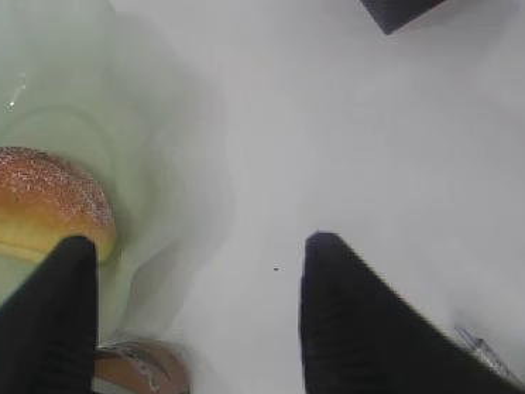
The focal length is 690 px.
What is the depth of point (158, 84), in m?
0.399
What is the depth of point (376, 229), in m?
0.381
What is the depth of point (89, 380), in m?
0.113
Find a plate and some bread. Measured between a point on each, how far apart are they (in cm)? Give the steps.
Plate: at (47, 71), depth: about 44.6 cm
Bread: at (11, 201), depth: about 37.5 cm
Difference in the image plane: about 7.3 cm
Depth difference = 44.6 - 37.5 = 7.1 cm
Straight-line distance = sqrt(difference in the image plane^2 + depth difference^2) = sqrt(7.3^2 + 7.1^2) = 10.2 cm
